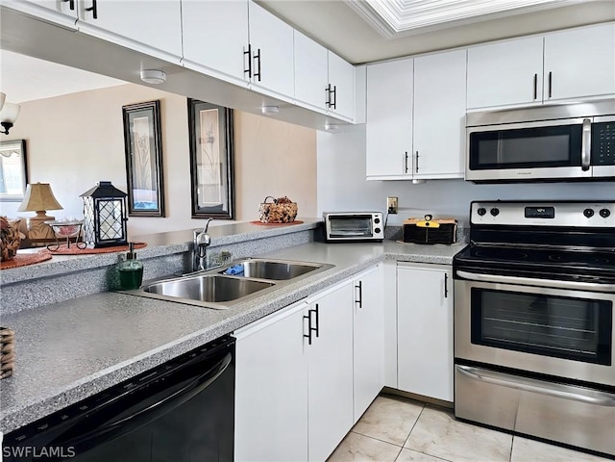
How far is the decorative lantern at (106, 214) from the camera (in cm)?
174.8
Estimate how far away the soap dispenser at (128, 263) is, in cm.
162.6
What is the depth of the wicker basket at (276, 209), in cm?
294.3
